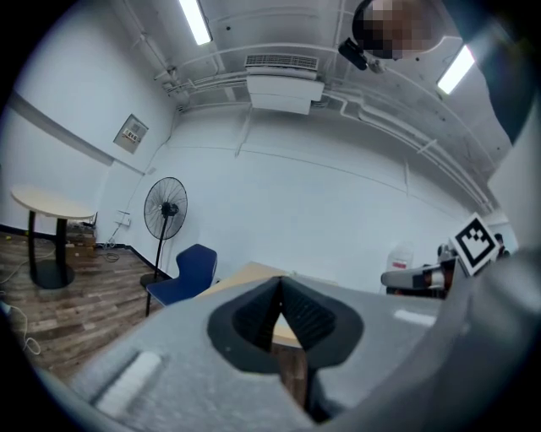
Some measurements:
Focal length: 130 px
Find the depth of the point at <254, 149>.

The point at <254, 149> sits about 62.7 in away.

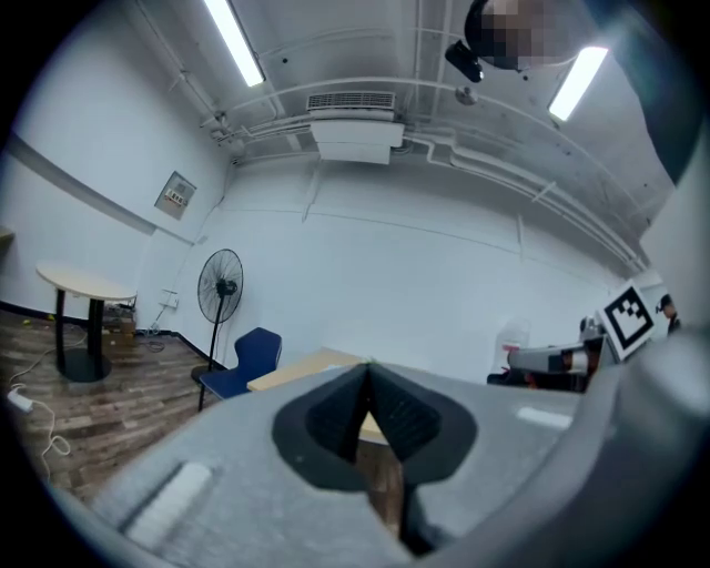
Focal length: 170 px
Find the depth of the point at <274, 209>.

The point at <274, 209> sits about 73.0 in away.

